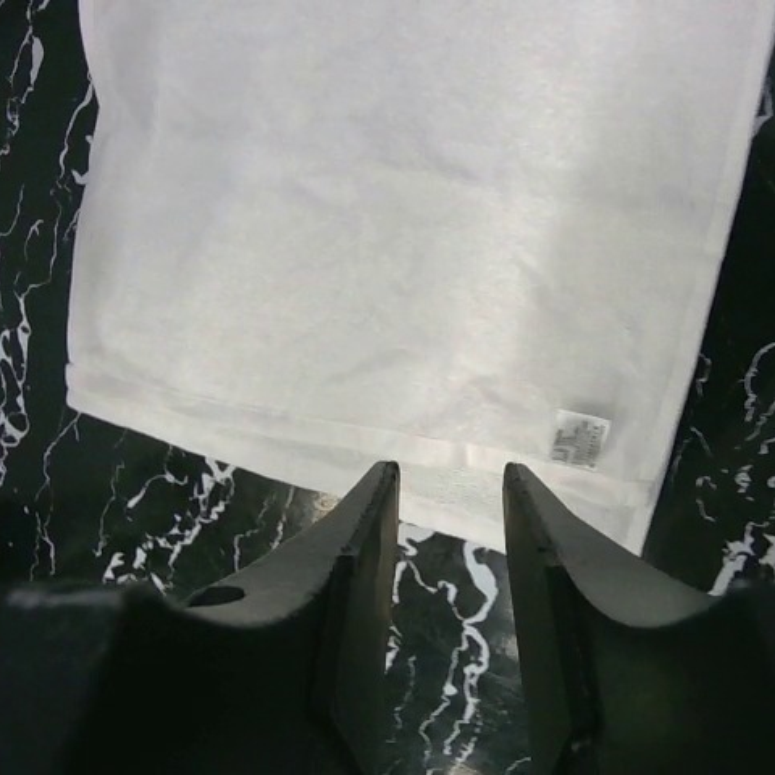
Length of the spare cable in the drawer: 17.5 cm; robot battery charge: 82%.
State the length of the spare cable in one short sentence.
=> The spare cable is 17.5 cm long.
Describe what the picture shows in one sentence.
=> A white cloth with a small printed tag lies on a dark, white-veined marble-look surface, with the two dark jaws of a gripper in front of it.
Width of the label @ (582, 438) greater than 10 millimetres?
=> Yes
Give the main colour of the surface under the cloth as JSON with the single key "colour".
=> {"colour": "black"}
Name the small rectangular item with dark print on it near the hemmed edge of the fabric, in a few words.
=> a care label or tag
